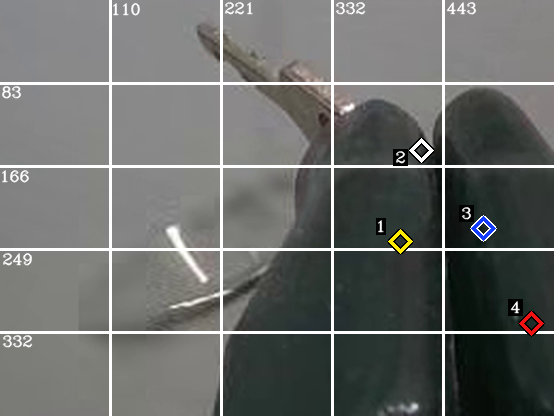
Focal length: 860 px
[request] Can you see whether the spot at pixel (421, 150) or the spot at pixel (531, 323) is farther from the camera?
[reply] The spot at pixel (421, 150) is further.
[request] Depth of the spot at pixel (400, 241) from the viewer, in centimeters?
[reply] 6.9 cm or so.
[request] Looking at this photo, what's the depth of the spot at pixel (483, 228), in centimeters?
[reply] 7.0 cm or so.
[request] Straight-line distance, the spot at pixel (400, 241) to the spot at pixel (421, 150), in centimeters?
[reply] I'd say 1.8 cm.
